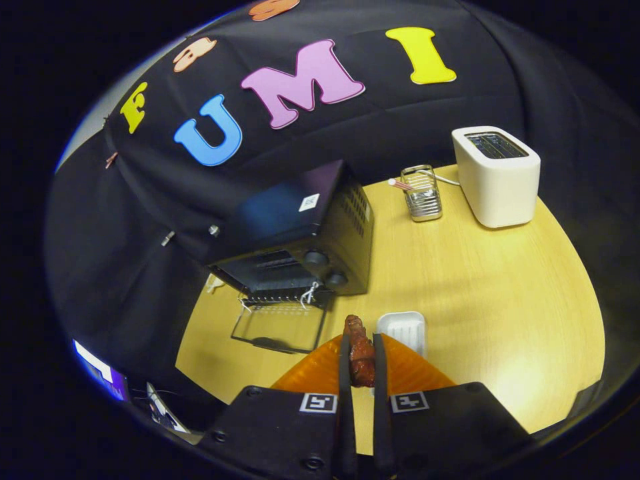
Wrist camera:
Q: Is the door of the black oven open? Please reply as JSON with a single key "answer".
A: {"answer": "yes"}
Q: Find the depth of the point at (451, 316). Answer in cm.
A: That's 27.3 centimetres.
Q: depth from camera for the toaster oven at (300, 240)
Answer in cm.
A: About 29.2 centimetres.
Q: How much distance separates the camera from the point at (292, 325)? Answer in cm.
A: 42.0 centimetres or so.
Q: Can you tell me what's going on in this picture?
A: A gripper with orange fingers holds a reddish-brown item above a wooden table with an open black toaster oven, a white appliance, a metal holder and a small white dish, in front of a black cloth with colourful letters.
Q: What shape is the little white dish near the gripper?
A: It is rectangular with rounded corners.
